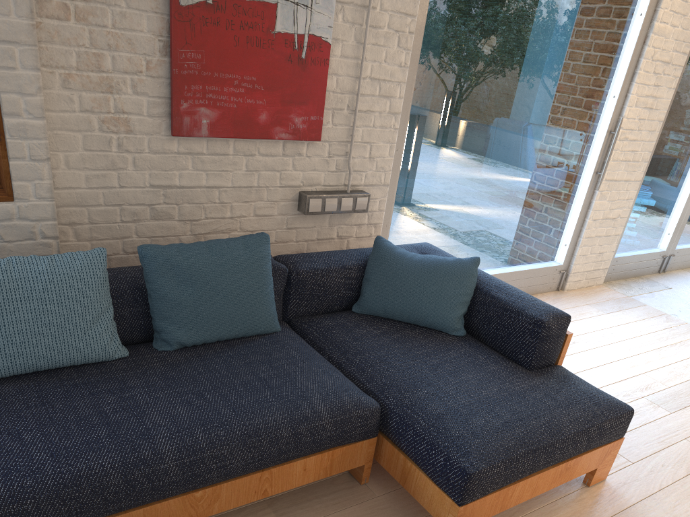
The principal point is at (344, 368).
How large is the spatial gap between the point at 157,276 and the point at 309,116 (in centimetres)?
117

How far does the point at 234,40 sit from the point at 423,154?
1.37 meters

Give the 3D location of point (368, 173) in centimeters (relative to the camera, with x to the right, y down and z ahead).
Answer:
(13, -105, 318)

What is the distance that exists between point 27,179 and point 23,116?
0.71ft

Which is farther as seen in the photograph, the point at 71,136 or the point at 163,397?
the point at 71,136

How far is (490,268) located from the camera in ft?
14.1

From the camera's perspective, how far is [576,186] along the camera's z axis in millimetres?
4400

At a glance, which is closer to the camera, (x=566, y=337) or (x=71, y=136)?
(x=71, y=136)

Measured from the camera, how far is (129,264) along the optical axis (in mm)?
2689

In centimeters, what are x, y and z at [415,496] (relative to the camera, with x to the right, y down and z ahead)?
(26, 48, 220)

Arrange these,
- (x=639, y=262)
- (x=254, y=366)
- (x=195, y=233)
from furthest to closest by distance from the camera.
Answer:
(x=639, y=262), (x=195, y=233), (x=254, y=366)

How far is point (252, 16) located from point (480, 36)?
1.46 m

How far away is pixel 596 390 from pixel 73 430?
80.7 inches

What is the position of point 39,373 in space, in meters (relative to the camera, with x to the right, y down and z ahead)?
(-1.06, 0.02, 2.04)

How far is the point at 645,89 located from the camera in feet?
13.6

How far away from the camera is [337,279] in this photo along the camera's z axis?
2.82 metres

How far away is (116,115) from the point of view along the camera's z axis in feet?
7.77

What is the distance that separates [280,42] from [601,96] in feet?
8.54

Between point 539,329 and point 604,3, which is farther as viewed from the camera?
point 604,3

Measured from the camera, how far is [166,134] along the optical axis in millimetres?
2508

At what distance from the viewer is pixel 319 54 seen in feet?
8.78

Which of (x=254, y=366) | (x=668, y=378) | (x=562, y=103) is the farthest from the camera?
(x=562, y=103)

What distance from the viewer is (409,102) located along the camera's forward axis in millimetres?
3153
